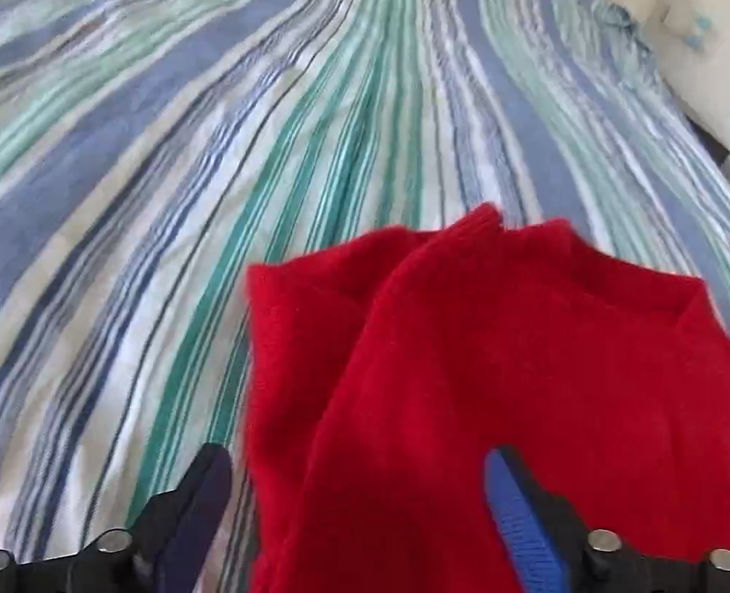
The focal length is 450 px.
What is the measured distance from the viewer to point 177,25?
366 mm

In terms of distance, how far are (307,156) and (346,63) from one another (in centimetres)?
18.4

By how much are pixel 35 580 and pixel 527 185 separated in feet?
1.120

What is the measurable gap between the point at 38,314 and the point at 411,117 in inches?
11.58

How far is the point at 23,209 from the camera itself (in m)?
0.178

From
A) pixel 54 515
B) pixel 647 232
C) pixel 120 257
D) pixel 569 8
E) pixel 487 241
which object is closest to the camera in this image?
pixel 54 515

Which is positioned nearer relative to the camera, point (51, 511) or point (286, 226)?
point (51, 511)

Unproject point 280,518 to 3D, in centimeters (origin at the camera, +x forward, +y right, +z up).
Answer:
(11.9, -2.5, -6.5)

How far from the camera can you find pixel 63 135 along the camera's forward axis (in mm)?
221

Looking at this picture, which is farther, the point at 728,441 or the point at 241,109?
the point at 241,109

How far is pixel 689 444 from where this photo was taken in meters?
0.186

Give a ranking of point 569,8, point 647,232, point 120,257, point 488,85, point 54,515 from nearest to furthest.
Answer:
point 54,515, point 120,257, point 647,232, point 488,85, point 569,8

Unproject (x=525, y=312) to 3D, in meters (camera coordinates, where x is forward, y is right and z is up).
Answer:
(0.206, 0.077, -0.007)

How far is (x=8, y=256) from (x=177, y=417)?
0.391ft

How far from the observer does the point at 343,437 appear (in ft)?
0.447

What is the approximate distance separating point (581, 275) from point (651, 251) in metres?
0.137

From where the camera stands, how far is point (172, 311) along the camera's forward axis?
0.171 meters

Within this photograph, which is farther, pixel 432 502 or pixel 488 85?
pixel 488 85

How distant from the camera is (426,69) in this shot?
446 millimetres

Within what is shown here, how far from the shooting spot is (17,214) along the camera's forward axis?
0.175m

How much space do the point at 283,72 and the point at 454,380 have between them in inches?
11.51

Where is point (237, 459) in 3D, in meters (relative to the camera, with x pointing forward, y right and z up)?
(0.143, -0.044, -0.056)

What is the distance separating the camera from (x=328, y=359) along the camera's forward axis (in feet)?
0.513
